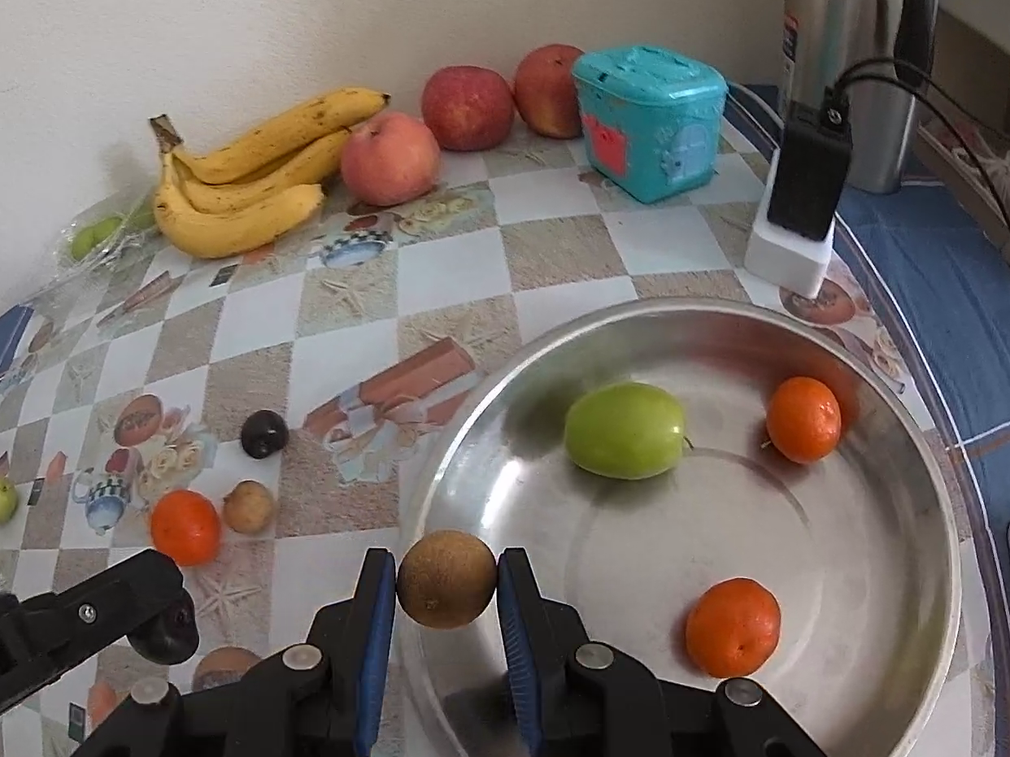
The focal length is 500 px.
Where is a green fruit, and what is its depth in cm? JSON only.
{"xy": [629, 428], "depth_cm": 18.0}
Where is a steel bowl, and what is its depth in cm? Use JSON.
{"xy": [851, 542], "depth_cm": 15.8}
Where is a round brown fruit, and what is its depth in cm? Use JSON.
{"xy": [449, 567], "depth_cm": 12.0}
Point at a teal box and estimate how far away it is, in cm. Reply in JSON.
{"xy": [652, 106], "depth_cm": 21.1}
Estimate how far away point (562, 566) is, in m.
0.195
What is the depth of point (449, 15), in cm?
31.3
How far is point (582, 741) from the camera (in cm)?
6.6
